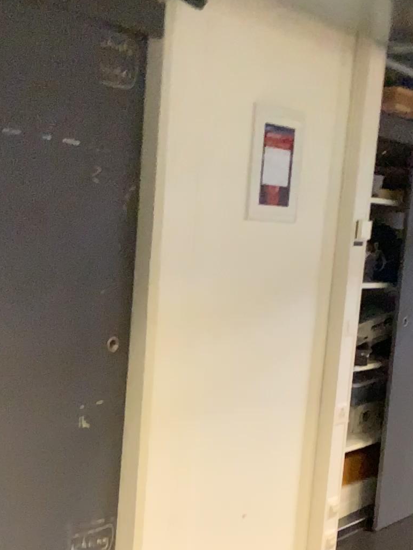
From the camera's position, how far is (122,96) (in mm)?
2677

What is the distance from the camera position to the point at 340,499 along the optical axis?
407 centimetres

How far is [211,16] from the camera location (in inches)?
113

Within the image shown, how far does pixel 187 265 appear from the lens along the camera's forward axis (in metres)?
2.88

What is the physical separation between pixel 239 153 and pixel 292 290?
24.8 inches

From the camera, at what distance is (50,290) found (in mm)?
2516

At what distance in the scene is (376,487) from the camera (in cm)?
420

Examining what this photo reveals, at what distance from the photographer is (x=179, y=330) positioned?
9.46ft

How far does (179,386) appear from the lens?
2.91m

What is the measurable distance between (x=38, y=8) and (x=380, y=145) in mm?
2092

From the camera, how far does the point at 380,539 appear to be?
4.06m

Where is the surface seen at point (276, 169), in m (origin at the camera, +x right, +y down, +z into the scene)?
(0.26, -0.39, 3.21)

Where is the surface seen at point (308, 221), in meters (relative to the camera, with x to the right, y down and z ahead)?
(0.40, -0.21, 3.40)

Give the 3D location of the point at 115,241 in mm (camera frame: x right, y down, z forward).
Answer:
(-284, -102, 2706)

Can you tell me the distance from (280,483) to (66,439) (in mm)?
1155
